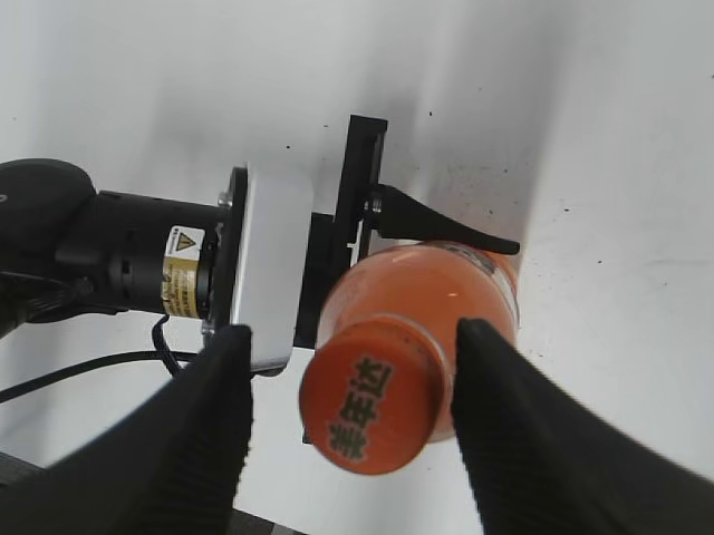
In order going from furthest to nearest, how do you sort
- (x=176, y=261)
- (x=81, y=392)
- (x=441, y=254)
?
(x=81, y=392), (x=176, y=261), (x=441, y=254)

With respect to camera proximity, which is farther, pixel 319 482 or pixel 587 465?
pixel 319 482

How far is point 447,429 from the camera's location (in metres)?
0.127

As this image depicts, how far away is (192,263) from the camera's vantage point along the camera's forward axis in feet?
0.780

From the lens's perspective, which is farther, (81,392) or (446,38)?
(81,392)

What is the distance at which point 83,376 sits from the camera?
0.437 metres

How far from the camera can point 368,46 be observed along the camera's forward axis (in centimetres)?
34.5

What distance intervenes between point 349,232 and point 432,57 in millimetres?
150

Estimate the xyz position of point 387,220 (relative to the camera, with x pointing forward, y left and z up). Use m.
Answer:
(0.248, -0.013, 0.012)

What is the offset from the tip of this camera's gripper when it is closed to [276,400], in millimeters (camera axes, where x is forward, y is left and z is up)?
(270, 58, -84)

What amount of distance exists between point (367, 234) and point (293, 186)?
8.0 cm

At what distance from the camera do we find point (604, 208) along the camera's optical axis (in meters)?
0.317

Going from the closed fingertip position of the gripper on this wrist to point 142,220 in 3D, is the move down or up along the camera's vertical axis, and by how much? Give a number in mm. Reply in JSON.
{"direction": "up", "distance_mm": 37}

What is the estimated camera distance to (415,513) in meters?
0.371

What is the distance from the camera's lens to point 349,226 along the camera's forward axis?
245mm

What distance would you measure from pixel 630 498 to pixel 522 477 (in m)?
0.020

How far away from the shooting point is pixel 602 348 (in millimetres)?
326

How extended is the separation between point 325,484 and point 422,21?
31.5 centimetres

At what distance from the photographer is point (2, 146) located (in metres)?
0.441

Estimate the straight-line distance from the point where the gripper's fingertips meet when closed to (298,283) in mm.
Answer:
63

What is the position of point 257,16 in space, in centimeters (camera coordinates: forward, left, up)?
(36.4, 6.8, 15.3)

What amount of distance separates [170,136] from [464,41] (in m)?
0.214

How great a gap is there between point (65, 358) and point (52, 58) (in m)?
0.232

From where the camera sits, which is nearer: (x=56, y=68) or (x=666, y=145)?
(x=666, y=145)

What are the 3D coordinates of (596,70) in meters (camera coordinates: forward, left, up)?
(0.310, -0.133, 0.099)

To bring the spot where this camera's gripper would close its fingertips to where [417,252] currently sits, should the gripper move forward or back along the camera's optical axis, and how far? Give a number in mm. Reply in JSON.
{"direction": "forward", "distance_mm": 47}

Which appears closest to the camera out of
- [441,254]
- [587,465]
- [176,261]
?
[587,465]
